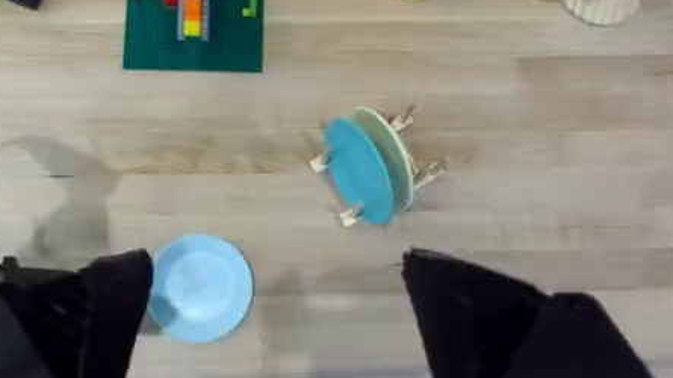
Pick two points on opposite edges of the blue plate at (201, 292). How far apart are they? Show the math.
True span ≈ 11.4 cm
Edges: (194, 342), (209, 236)
Span in the image = sqrt((209 - 194)^2 + (342 - 236)^2) = 107 px
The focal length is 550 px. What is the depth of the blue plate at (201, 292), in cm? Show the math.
Depth = focal length * true span / span in the image = 550 * 11.4 / 107 = 58.6 cm
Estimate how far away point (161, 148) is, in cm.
62.2
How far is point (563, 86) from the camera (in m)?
0.638
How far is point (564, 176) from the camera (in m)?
0.622
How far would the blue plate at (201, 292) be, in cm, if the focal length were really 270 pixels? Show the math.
Depth = focal length * true span / span in the image = 270 * 11.4 / 107 = 28.8 cm
